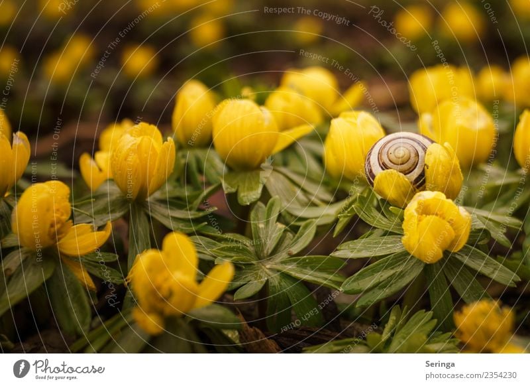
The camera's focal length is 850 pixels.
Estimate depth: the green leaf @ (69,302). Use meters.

0.245

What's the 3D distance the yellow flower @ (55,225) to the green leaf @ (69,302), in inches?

0.9

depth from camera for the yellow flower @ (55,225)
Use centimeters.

24.2

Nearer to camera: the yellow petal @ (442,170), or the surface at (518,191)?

yellow petal @ (442,170)

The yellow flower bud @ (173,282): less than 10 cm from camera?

no

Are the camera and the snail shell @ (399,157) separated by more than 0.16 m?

yes

